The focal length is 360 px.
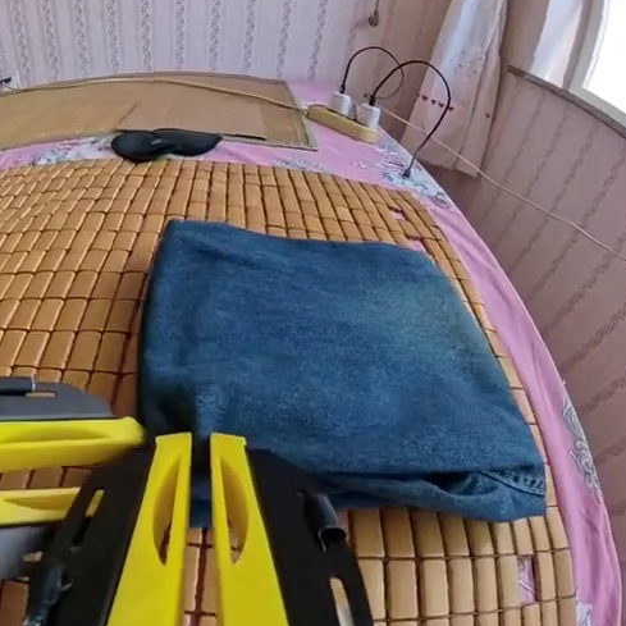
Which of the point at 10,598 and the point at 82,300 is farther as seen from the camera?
the point at 82,300

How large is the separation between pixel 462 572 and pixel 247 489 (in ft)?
0.71

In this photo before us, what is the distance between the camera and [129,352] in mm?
251

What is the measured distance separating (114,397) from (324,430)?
5.86 inches

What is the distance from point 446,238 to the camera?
54.8 cm

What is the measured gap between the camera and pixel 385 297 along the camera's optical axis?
1.052 feet

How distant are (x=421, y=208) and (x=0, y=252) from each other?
603mm

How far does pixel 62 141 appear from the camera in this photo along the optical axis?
23.59 inches

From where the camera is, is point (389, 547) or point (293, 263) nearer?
point (389, 547)

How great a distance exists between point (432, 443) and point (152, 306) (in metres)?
0.20

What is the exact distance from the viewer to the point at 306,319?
10.60 inches

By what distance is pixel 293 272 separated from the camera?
0.31 metres

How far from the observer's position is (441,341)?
29.9 centimetres

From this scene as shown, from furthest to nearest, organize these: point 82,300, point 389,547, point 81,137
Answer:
point 81,137 → point 82,300 → point 389,547

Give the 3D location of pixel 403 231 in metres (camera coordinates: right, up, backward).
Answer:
(0.131, 0.119, -0.529)

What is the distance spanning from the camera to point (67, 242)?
0.34 m

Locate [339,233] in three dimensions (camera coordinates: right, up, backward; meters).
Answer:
(0.036, 0.099, -0.467)

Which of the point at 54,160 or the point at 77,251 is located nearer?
the point at 77,251

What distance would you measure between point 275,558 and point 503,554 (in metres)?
0.26

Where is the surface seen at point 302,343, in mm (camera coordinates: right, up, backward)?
(-7, -20, -247)

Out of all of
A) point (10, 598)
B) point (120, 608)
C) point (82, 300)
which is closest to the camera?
point (120, 608)

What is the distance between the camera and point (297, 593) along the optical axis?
0.185ft

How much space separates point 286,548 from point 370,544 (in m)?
0.17
